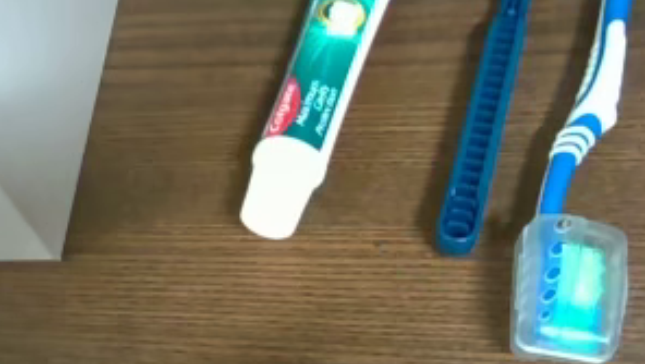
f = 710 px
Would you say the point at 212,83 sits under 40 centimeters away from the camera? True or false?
true
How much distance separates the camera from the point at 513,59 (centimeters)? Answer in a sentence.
Its depth is about 23.4 centimeters.
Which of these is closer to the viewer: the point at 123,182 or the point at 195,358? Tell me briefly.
The point at 195,358, it seems.
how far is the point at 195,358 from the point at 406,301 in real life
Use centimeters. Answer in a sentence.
I get 6.0 centimeters.
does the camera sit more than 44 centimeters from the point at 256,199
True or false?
false
